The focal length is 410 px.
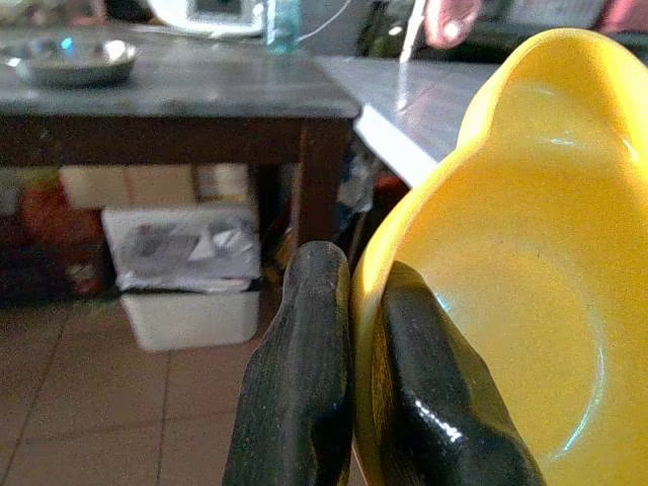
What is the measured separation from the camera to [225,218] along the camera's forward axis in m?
1.062

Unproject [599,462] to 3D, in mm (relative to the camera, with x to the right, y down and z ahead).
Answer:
(87, 68, 127)

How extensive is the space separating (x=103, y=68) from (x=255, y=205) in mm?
631

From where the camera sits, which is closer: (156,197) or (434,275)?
(434,275)

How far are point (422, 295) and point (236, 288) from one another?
91.7 centimetres

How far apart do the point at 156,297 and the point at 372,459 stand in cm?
96.1

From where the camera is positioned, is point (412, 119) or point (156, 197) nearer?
point (412, 119)

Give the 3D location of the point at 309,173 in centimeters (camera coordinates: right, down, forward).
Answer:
(-2.0, -10.2, 60.8)

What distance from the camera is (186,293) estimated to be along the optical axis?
0.951m

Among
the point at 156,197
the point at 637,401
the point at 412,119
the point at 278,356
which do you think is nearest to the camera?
the point at 278,356

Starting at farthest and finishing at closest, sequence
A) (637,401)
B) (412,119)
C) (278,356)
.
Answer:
(412,119)
(637,401)
(278,356)

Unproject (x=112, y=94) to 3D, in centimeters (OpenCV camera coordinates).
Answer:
(-25.4, -18.0, 49.6)

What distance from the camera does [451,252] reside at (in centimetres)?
12.9

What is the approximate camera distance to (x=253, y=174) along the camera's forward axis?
1096 mm

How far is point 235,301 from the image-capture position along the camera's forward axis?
1.003 m

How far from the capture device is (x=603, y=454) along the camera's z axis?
0.127 metres

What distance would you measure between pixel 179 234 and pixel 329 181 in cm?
57.1

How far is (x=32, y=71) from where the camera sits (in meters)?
0.477

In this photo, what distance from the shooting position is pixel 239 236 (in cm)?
101.5

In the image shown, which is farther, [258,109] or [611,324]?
[258,109]

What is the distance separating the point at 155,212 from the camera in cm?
106.2

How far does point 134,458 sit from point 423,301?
986 millimetres

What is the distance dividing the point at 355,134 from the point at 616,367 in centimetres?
48.1
